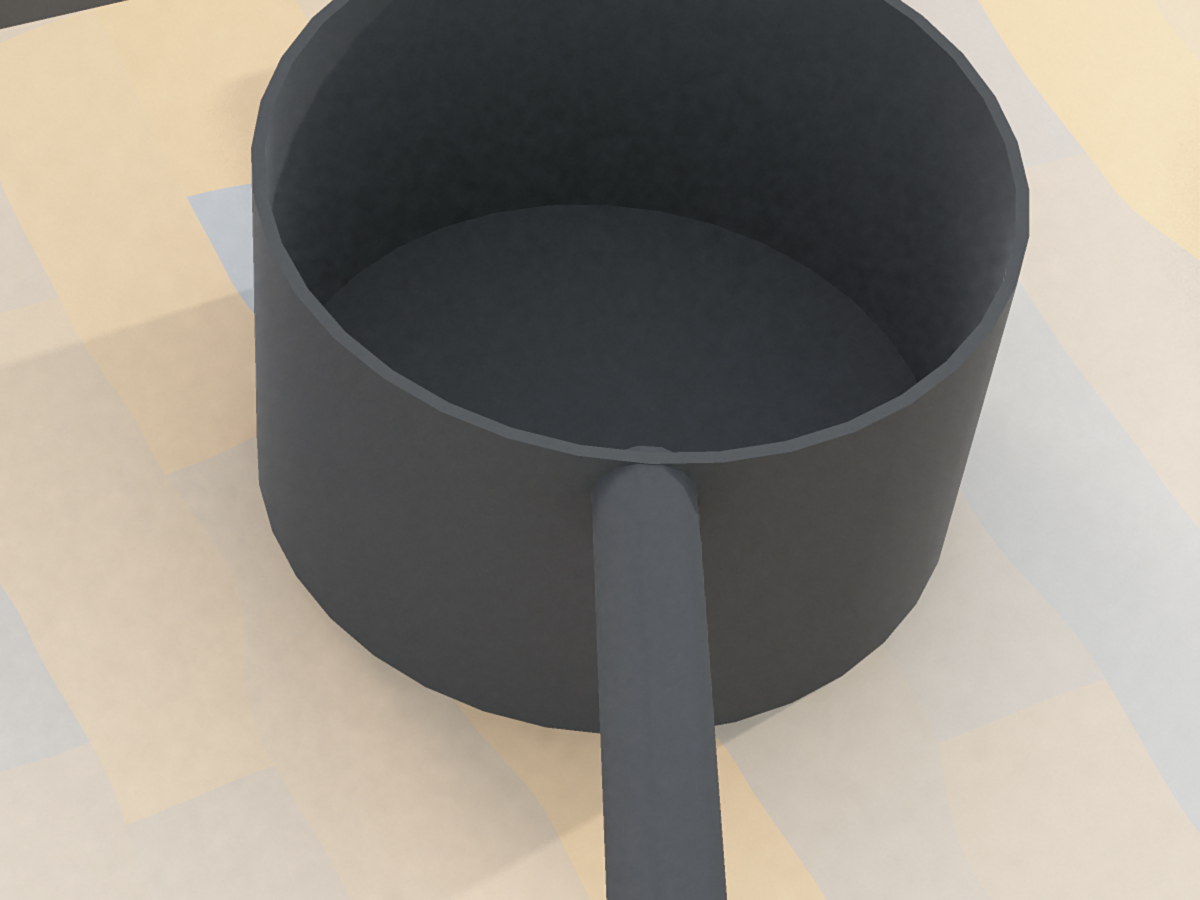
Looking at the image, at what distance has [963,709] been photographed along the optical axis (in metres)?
0.84

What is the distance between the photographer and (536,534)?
0.77 metres

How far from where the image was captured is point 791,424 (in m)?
0.88

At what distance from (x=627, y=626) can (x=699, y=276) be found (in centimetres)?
21.5

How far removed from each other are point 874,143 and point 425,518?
0.16 meters

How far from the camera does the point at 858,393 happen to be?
892 mm

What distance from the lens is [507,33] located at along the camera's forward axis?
87.9cm

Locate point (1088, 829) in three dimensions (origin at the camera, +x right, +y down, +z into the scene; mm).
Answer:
(108, 84, 818)

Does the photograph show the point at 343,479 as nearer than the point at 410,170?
Yes

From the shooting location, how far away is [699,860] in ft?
2.18

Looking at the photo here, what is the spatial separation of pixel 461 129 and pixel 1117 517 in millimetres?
183

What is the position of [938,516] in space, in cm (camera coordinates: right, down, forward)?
(7.6, 1.5, 83.0)

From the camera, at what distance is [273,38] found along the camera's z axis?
3.160 feet

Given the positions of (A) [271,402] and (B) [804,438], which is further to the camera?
(A) [271,402]

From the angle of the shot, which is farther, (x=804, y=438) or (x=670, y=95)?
(x=670, y=95)

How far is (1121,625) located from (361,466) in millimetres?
188

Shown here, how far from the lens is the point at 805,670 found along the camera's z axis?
82.6cm
